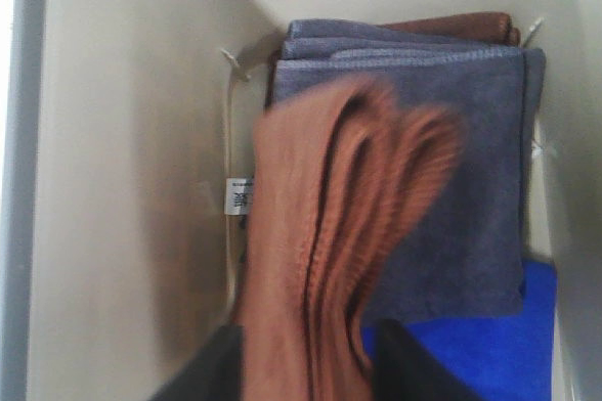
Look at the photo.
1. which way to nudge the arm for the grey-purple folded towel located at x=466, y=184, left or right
right
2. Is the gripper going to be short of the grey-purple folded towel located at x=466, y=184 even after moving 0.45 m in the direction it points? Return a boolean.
False
